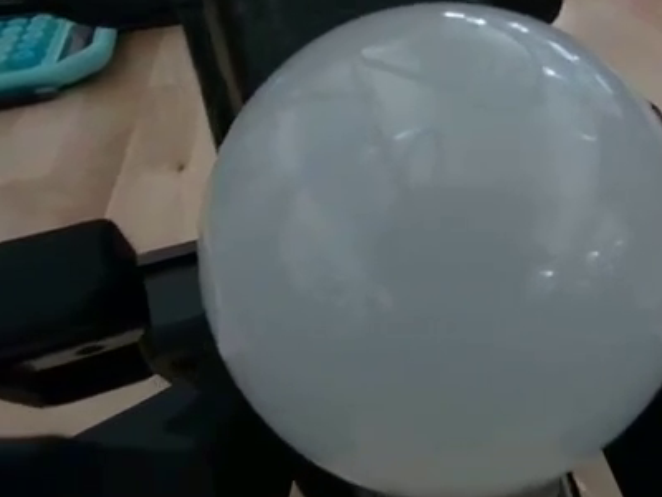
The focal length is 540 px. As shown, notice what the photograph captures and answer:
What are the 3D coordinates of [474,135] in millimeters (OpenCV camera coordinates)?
(17, -13, 61)

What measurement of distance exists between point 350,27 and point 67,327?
7.9cm

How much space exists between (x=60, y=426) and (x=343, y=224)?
0.647ft

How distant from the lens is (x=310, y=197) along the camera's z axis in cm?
6.4

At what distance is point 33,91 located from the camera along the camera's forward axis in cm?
41.8

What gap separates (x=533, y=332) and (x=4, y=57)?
0.47m

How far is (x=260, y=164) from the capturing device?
0.223 feet

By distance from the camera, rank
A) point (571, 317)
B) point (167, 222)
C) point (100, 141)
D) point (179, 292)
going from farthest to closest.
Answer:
point (100, 141) > point (167, 222) > point (179, 292) > point (571, 317)

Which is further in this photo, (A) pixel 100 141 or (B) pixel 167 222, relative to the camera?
(A) pixel 100 141

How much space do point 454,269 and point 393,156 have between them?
0.58 inches

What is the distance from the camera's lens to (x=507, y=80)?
6.3cm

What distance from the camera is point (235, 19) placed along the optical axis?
0.09 metres

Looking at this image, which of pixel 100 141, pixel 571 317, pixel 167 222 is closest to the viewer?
pixel 571 317

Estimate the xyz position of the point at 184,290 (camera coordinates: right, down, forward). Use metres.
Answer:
(-0.030, 0.009, 0.117)

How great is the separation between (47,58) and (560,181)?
45.6 cm

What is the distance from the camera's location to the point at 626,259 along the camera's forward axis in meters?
0.06

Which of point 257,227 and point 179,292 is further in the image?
point 179,292

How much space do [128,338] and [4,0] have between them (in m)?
0.54

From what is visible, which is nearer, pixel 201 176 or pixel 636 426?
pixel 636 426

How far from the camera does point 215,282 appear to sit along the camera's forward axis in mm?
70

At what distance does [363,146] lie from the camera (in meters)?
0.06

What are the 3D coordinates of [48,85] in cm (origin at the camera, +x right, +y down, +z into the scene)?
(-20.7, -12.1, 41.9)

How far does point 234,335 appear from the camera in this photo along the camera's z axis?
0.07 metres
